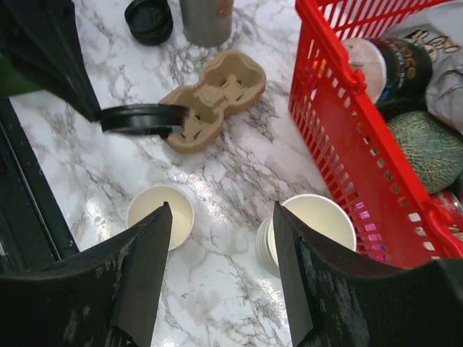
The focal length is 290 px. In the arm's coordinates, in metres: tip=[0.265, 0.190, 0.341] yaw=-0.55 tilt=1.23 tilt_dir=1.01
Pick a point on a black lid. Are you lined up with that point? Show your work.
Black lid: pixel (160, 119)
Spot straight below the gripper: (220, 259)
Offset right in the picture ≈ -0.053 m
Offset up in the picture ≈ 0.099 m
Picture right, in the arm's axes = (cos(yaw), sin(yaw)) = (cos(-0.55), sin(-0.55)) = (0.853, -0.523)
Picture up, in the arm's axes = (-sin(yaw), cos(yaw)) = (0.523, 0.853)
Move = offset right · picture right + offset up · picture up = -0.053 · (0.853, -0.523) + 0.099 · (0.523, 0.853) = (0.007, 0.112) m
Target = tip + move = (0.265, 0.190) + (0.007, 0.112) = (0.272, 0.302) m
Length of the move = √(0.007² + 0.112²) = 0.112 m
Lined up (within 0.02 m)? 0.112 ≥ 0.02, so no
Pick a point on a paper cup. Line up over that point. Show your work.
Paper cup: pixel (152, 198)
Spot straight below the gripper: (220, 259)
Offset right in the picture ≈ -0.096 m
Offset up in the picture ≈ 0.076 m
Picture right, in the arm's axes = (cos(yaw), sin(yaw)) = (cos(-0.55), sin(-0.55)) = (0.853, -0.523)
Picture up, in the arm's axes = (-sin(yaw), cos(yaw)) = (0.523, 0.853)
Move = offset right · picture right + offset up · picture up = -0.096 · (0.853, -0.523) + 0.076 · (0.523, 0.853) = (-0.042, 0.115) m
Target = tip + move = (0.265, 0.190) + (-0.042, 0.115) = (0.223, 0.305) m
Length of the move = √((-0.042)² + 0.115²) = 0.122 m
Lined up already (within 0.02 m)? 0.122 ≥ 0.02, so no
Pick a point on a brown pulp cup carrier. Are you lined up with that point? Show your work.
Brown pulp cup carrier: pixel (230, 84)
Spot straight below the gripper: (220, 259)
Offset right in the picture ≈ 0.016 m
Offset up in the picture ≈ 0.317 m
Picture right, in the arm's axes = (cos(yaw), sin(yaw)) = (cos(-0.55), sin(-0.55)) = (0.853, -0.523)
Picture up, in the arm's axes = (-sin(yaw), cos(yaw)) = (0.523, 0.853)
Move = offset right · picture right + offset up · picture up = 0.016 · (0.853, -0.523) + 0.317 · (0.523, 0.853) = (0.179, 0.262) m
Target = tip + move = (0.265, 0.190) + (0.179, 0.262) = (0.444, 0.452) m
Length of the move = √(0.179² + 0.262²) = 0.317 m
Lined up (within 0.02 m)? 0.317 ≥ 0.02, so no
